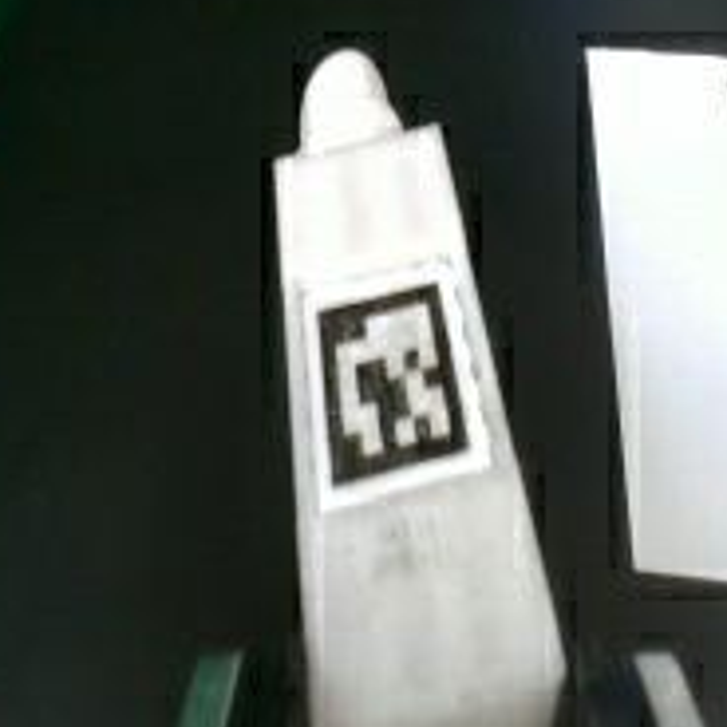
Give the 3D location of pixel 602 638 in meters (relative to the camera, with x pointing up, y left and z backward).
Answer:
(-0.039, -0.060, -0.155)

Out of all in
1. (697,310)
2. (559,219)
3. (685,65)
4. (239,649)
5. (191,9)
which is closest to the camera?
(239,649)

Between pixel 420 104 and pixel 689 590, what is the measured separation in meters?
0.13

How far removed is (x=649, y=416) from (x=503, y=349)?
1.70 inches

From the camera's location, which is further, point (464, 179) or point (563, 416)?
point (464, 179)

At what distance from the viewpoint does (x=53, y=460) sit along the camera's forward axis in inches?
7.39

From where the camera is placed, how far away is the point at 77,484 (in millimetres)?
184

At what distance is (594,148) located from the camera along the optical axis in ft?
0.72

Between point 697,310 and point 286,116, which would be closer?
point 697,310

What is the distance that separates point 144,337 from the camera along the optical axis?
0.20 meters

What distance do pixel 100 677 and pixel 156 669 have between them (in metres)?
0.01

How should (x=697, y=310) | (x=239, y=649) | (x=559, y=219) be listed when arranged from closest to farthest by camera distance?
1. (x=239, y=649)
2. (x=697, y=310)
3. (x=559, y=219)

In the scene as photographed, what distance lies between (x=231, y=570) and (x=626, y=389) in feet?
0.39

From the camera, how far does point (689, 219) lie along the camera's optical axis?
0.20 meters

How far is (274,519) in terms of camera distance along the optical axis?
0.573 ft

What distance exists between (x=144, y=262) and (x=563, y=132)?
150mm

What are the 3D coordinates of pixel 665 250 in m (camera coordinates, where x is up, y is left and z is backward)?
(0.021, -0.098, -0.200)

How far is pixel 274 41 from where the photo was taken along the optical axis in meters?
0.26

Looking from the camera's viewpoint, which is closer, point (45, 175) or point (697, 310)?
point (697, 310)

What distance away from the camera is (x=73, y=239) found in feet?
0.73

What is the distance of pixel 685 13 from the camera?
246 millimetres

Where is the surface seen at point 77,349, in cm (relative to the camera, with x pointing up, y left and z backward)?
(0.2, 9.0, -20.3)

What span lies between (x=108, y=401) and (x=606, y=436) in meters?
0.15
